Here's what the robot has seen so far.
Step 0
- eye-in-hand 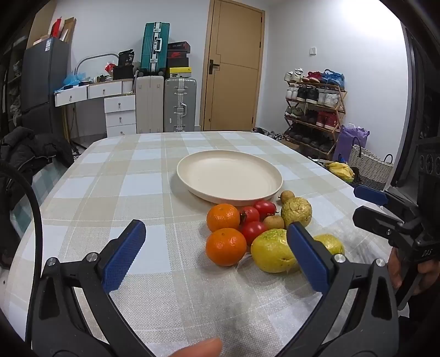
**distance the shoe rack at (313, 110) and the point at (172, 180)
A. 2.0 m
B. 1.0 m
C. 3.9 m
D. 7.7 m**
A

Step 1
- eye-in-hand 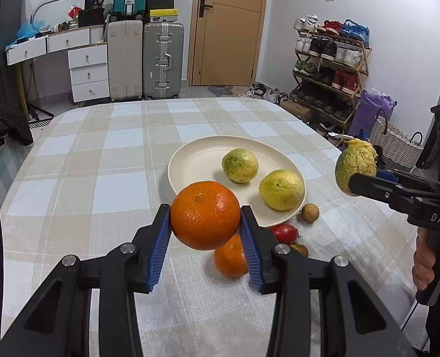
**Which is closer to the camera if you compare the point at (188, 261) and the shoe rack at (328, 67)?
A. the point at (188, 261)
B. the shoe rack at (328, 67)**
A

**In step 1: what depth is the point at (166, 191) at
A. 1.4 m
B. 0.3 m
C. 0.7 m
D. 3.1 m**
B

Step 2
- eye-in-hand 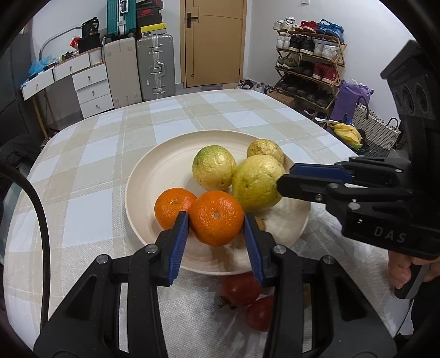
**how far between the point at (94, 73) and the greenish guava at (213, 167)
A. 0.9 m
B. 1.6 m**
B

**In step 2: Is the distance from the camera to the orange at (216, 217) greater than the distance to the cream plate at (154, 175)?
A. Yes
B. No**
B

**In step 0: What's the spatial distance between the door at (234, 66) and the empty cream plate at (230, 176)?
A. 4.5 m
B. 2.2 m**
B

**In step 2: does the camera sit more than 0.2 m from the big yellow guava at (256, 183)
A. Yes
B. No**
B

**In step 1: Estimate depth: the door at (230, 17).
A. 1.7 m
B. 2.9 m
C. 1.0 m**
A

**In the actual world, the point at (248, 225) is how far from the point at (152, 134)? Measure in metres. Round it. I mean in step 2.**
0.3 m

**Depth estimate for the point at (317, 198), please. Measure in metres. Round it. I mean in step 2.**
0.1 m

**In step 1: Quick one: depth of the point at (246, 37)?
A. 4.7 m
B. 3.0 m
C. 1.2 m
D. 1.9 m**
D

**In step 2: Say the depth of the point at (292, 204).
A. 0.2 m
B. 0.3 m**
A

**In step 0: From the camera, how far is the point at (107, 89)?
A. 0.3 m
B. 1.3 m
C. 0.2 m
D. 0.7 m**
B

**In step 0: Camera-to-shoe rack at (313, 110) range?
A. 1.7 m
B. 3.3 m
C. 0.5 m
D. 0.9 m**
A

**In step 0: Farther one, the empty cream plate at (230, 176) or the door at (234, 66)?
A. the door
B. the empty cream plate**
A

